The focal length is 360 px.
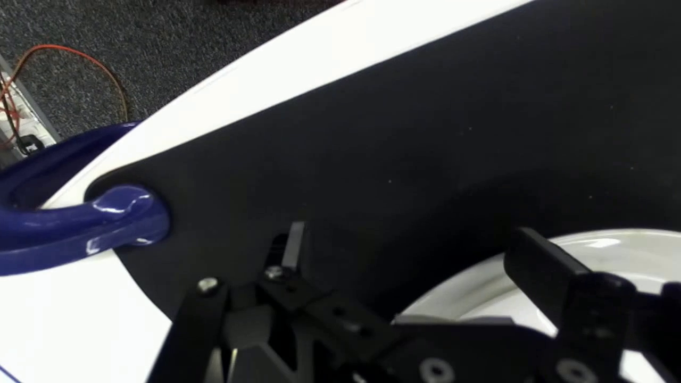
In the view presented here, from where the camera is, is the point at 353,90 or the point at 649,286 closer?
the point at 353,90

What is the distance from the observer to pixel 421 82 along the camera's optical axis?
14.7 cm

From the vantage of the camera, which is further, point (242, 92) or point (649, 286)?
point (649, 286)

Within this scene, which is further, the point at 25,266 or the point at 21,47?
the point at 21,47

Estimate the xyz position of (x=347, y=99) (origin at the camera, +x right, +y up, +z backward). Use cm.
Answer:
(0.5, 3.7, -14.9)

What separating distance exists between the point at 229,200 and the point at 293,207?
0.029 meters

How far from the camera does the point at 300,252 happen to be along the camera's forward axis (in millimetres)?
132

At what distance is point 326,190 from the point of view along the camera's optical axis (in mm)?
166

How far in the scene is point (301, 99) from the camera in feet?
0.486

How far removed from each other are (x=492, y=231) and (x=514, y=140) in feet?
0.152

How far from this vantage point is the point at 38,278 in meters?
0.180

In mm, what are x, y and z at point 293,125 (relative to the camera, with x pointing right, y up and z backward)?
(-17, 27, -152)

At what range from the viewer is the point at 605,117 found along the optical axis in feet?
0.517

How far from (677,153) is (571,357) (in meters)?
0.154

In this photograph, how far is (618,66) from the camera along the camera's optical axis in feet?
0.486

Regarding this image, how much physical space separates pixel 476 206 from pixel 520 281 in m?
0.040

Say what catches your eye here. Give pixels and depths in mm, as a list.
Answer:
- black mat (372, 149): 159 mm
- blue clamp (132, 213): 155 mm
- big plate (473, 285): 170 mm

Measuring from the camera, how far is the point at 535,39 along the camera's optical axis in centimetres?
14.2
